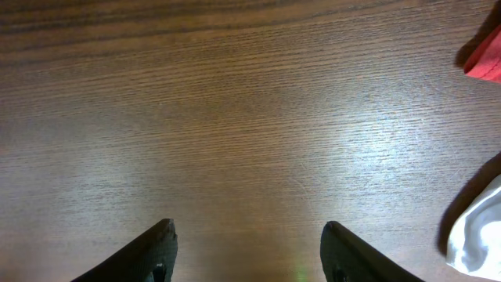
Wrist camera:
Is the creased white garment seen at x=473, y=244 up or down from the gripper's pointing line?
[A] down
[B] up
A
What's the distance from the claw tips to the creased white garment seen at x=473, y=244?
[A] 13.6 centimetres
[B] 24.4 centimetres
B
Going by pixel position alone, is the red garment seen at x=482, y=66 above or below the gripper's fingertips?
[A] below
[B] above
B
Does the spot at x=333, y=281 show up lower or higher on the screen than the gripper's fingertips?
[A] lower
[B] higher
A
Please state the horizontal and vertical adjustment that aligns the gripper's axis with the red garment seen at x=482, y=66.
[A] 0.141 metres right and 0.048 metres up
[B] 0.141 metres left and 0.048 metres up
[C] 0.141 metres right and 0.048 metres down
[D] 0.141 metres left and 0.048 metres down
A
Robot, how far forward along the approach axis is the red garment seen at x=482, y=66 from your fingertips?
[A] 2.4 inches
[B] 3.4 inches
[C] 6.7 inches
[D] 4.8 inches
B
